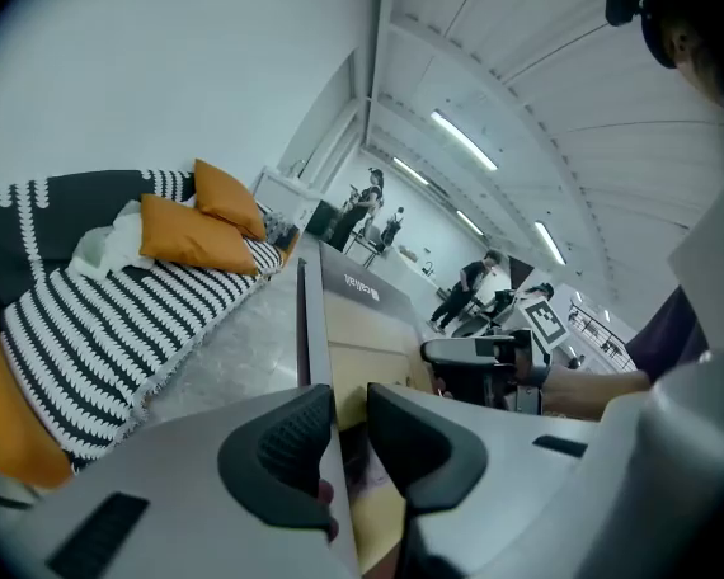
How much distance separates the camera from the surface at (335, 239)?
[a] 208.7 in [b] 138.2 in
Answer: b
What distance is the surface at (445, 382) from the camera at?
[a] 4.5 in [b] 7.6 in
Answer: b
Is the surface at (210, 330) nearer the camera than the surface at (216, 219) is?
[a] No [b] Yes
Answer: b
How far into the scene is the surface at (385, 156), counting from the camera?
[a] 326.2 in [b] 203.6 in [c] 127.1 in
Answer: b
